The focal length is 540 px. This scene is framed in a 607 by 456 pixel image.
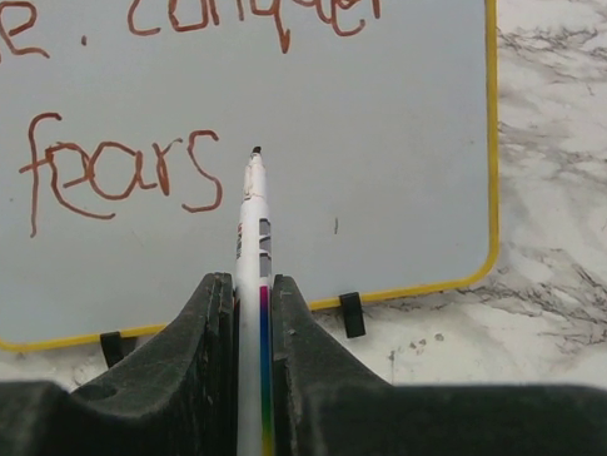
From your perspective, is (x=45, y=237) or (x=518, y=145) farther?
(x=518, y=145)

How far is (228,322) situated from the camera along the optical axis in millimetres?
114

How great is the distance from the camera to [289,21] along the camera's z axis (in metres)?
0.299

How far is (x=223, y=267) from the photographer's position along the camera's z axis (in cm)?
34.7

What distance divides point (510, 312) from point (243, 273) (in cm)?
29.2

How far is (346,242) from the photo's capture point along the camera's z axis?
13.68 inches

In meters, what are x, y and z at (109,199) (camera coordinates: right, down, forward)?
(-0.118, -0.017, 0.325)

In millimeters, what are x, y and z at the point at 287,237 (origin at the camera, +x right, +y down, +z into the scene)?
(-11, 6, 343)

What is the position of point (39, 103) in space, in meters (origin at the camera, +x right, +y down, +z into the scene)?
(-0.152, -0.071, 0.302)

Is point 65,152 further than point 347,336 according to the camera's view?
No

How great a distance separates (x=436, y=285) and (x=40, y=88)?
0.891 feet

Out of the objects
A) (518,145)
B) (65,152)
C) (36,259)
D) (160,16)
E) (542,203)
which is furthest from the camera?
(518,145)

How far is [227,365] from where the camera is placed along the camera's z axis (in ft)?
0.284

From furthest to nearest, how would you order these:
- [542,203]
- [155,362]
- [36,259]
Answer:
[542,203] > [36,259] > [155,362]

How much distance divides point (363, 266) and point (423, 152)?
8.1cm

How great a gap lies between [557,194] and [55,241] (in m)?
0.368

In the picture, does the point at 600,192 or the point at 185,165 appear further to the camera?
the point at 600,192

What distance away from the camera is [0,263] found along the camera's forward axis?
1.094ft

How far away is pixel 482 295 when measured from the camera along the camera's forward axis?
0.391m

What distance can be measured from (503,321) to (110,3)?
12.54 inches

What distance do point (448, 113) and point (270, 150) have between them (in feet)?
0.352

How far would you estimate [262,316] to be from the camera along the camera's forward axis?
112 millimetres

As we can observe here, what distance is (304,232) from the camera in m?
0.343
